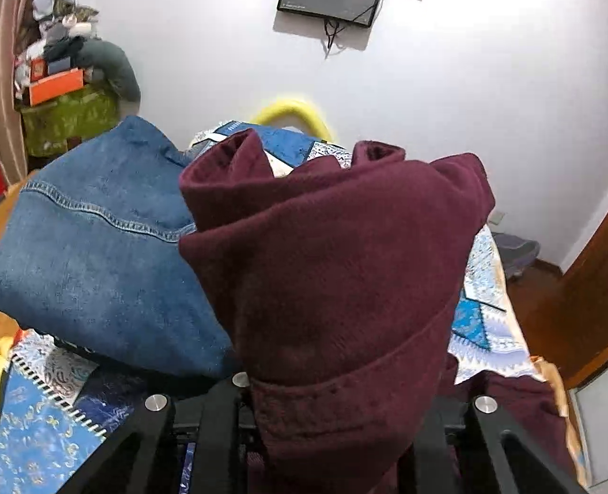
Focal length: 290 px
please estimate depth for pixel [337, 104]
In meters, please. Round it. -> Looks like 1.21 meters.
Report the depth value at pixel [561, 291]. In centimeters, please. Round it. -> I'd say 145 centimeters.
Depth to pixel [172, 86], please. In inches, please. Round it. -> It's about 47 inches away.
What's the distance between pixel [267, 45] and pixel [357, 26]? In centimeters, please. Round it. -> Close to 40 centimeters.
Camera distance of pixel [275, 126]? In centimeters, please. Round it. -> Its depth is about 128 centimeters.
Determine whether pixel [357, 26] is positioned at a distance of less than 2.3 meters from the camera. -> yep
